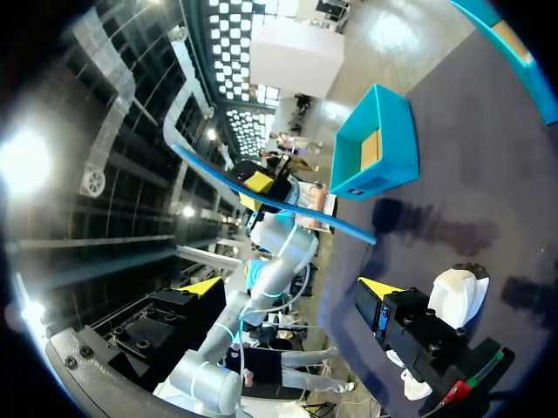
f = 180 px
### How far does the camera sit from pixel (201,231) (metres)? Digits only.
6.84

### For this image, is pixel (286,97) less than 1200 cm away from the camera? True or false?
True

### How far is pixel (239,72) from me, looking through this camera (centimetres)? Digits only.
474

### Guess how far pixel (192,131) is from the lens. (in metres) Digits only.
5.31

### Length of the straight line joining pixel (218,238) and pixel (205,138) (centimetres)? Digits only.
399

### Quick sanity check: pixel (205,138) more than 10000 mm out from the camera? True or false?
False

